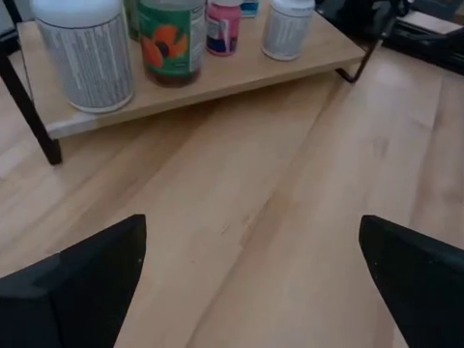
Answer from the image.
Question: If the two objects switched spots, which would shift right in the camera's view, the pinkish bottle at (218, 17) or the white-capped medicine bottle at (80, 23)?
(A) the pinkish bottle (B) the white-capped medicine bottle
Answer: (B)

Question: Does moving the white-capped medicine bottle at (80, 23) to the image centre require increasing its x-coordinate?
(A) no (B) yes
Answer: (B)

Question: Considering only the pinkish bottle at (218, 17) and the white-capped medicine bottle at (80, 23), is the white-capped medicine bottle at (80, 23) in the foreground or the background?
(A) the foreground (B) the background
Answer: (A)

